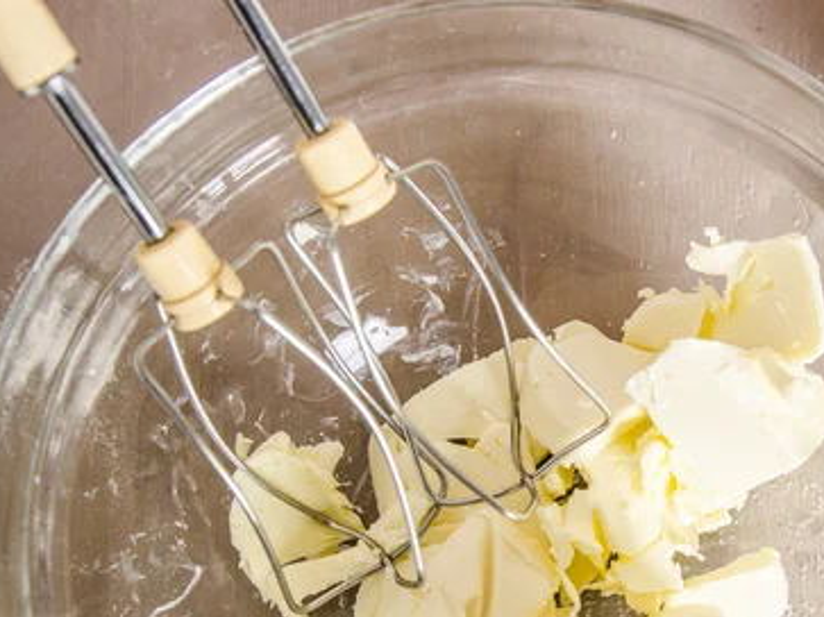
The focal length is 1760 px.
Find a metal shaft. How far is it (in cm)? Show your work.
Position in the image: (105, 155)
Edge pixels: (51, 78), (160, 239)
Size in pixels = √((160 - 51)² + (239 - 78)²) = 194 px
Actual size ≈ 3.7 cm
Depth = focal length × actual size / size in pixels = 1760 × 3.7 / 194 = 33.6 cm
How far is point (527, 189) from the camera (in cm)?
48.5
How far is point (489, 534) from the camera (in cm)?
44.2
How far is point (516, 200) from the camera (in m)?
0.49
